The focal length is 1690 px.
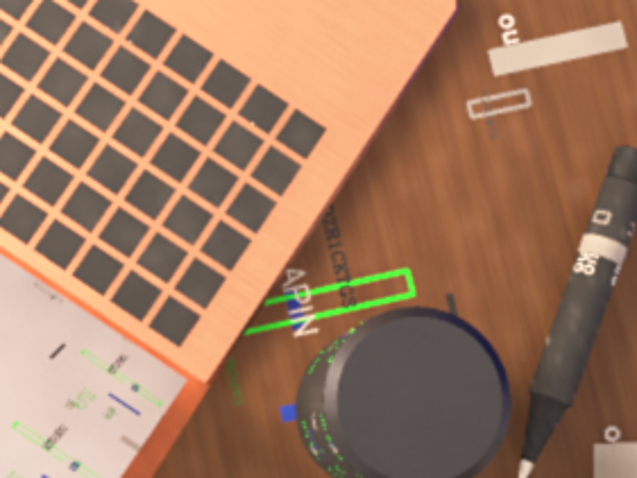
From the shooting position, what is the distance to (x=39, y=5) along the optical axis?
70.7 centimetres

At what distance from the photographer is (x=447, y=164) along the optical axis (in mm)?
729

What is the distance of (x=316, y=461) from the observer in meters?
0.693

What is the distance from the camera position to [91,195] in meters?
0.699

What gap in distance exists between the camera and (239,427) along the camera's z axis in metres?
0.705

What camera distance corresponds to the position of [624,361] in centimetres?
72.6

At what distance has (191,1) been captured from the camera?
28.13 inches

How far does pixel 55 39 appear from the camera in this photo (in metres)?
0.705

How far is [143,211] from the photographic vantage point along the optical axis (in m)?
0.700

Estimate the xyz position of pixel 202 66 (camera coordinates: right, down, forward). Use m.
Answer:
(-0.049, -0.073, 0.710)
